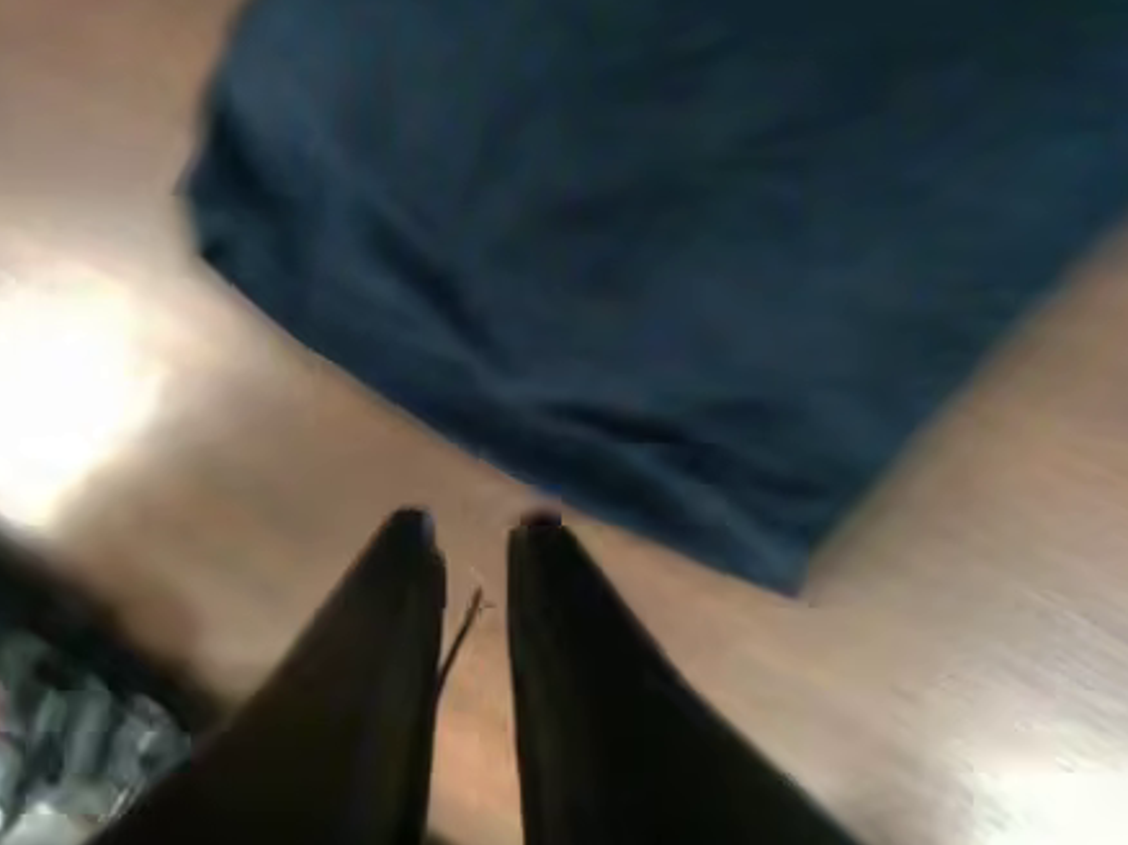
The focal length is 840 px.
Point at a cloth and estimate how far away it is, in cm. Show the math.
Location: (660, 197)
Edges: (217, 270), (1064, 270)
Span in the image = 1064 - 217 = 847 px
Physical span: about 28.3 cm
Distance = focal length * physical span / span in the image = 840 * 28.3 / 847 = 28.1 cm
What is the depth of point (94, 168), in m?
0.354
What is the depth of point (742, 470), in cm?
26.4
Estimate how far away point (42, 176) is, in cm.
36.3
